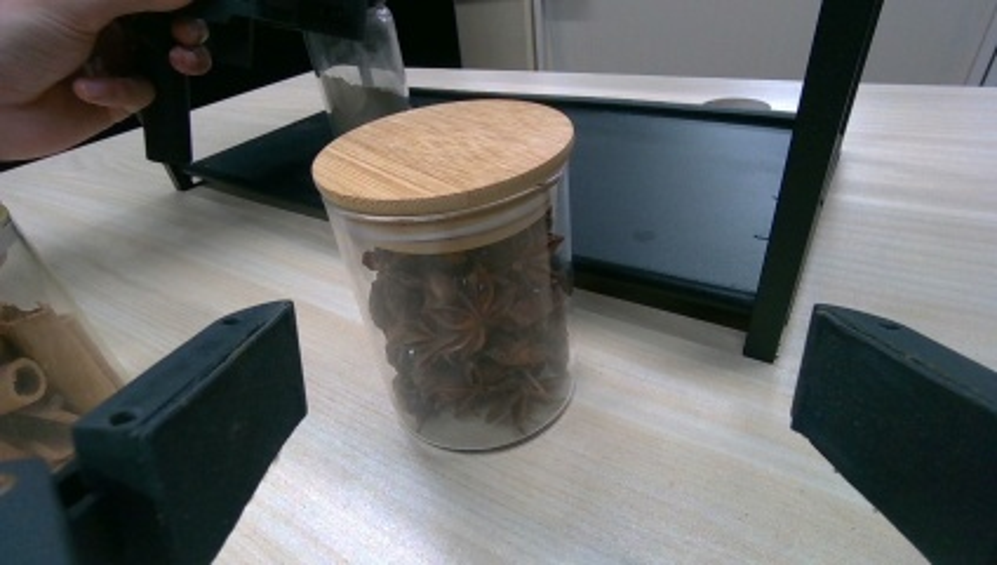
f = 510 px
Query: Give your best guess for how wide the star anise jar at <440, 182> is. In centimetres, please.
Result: 6.0 centimetres
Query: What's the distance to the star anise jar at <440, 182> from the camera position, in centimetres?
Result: 11.4 centimetres
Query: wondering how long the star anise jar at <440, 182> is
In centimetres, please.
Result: 10.4 centimetres
